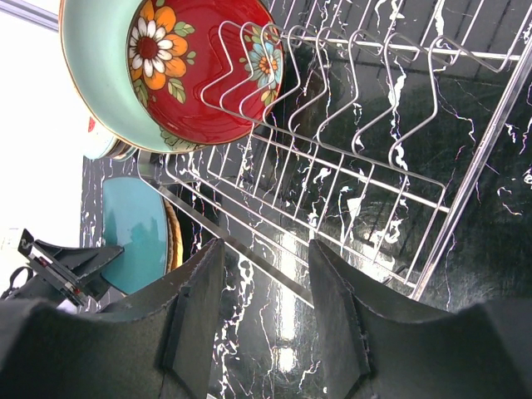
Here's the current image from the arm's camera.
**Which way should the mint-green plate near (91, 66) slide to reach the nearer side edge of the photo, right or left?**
left

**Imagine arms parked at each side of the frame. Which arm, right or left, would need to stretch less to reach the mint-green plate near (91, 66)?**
left

